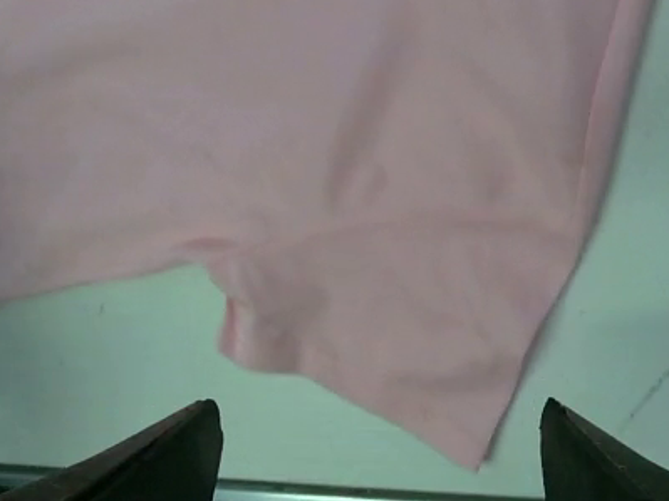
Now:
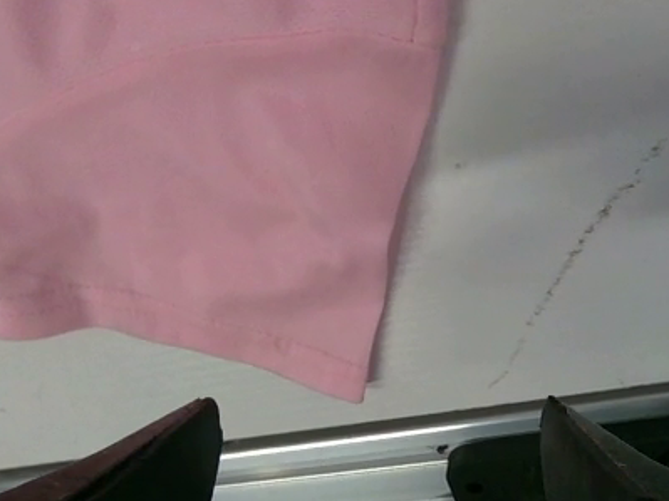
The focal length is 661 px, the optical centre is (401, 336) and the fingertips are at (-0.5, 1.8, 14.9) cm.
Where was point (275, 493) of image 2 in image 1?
out of view
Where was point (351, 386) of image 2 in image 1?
[470, 459]
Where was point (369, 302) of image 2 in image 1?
[501, 395]
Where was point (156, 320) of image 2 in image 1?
[344, 379]
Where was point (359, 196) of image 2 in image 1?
[511, 320]
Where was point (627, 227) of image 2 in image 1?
out of view
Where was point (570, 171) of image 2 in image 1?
[659, 328]
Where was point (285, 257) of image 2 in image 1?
[451, 351]
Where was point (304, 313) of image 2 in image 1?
[452, 395]
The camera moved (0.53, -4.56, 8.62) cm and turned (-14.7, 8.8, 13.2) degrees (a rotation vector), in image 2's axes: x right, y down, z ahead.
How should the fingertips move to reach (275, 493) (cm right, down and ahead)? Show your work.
In image 1: out of view, so can't triangulate
Estimated depth ≈ 29.1 cm
Right of the camera = (x − centre x) × depth ÷ focal length = (275 − 401) × 29.1 ÷ 661 = -5.5 cm
Down from the camera = (y − centre y) × depth ÷ focal length = (493 − 336) × 29.1 ÷ 661 = 6.9 cm
Offset = (right, down, depth) − fingertips = (-5.5, 6.9, 29.1) − (-0.5, 1.8, 14.9) = (-5.0, 5.1, 14.2) cm
Would closing now pinch that exact spot? no
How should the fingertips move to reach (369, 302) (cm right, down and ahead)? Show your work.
In image 1: (501, 395)
Lens distortion: small
With the camera's turn undone = (501, 395) rotated by (14.7, -8.8, -13.2) degrees = (391, 213)
Disparity in y = 213 − 302 = -89 px
Pixels from centre = 213 − 336 = -123 px
Depth = (focal length × move down − pixels from centre × move ahead) ÷ disparity = (661 × (-4.56) − (-123) × 8.62) ÷ (-89) = (-3014.16 − (-1060.26)) ÷ (-89) = -1953.9 ÷ (-89) = 22.0 cm
Right of the camera = (x − centre x) × depth ÷ focal length = (369 − 401) × 22.0 ÷ 661 = -1.1 cm
Down from the camera = (y − centre y) × depth ÷ focal length = (302 − 336) × 22.0 ÷ 661 = -1.1 cm
Offset = (right, down, depth) − fingertips = (-1.1, -1.1, 22.0) − (-0.5, 1.8, 14.9) = (-0.6, -2.9, 7.1) cm
Would closing now pinch that exact spot? no
